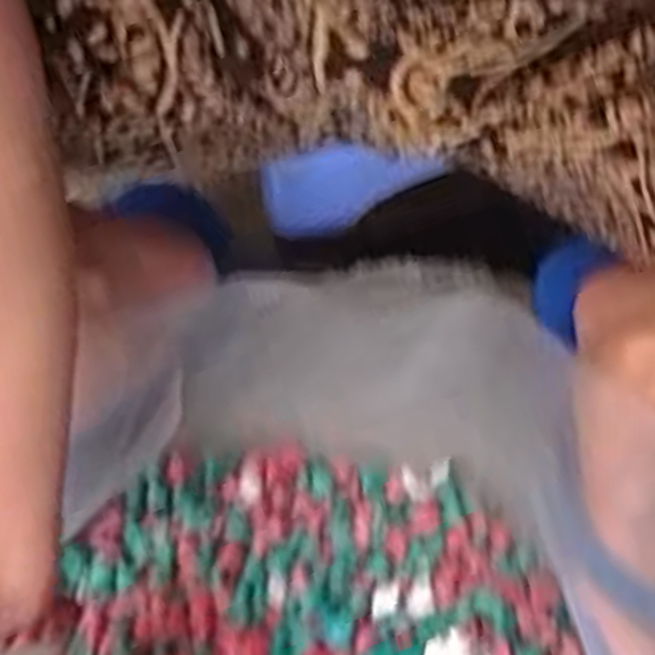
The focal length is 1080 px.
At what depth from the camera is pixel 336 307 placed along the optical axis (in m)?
0.58

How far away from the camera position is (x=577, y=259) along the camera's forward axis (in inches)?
21.95

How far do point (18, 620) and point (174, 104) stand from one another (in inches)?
7.79

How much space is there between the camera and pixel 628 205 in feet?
1.30

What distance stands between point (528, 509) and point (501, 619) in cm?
5.6

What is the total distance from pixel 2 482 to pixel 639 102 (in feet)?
0.83

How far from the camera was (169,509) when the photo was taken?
574mm

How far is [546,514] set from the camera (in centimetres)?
53.6

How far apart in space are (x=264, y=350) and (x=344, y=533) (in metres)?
0.11

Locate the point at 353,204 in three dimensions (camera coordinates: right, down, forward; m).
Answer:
(0.015, -0.070, 0.608)

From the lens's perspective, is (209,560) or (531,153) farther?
(209,560)

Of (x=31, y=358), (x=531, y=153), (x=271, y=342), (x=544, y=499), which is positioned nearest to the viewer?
(x=31, y=358)

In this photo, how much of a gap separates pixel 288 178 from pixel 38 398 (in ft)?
0.78

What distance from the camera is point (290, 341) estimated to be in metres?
0.59

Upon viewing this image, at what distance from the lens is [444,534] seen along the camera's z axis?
1.826ft

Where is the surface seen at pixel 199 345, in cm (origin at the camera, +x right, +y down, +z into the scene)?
(-6.7, 0.9, 58.2)

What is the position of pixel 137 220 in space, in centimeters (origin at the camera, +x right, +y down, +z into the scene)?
(-9.3, -5.4, 54.8)

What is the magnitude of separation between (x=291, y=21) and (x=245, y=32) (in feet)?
0.08

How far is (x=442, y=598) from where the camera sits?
21.38 inches

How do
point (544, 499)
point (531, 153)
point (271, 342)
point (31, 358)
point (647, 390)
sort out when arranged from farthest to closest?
point (271, 342) > point (544, 499) > point (647, 390) > point (531, 153) > point (31, 358)

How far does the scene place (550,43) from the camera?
15.31 inches

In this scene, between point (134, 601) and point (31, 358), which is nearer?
point (31, 358)

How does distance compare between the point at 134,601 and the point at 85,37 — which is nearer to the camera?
the point at 85,37
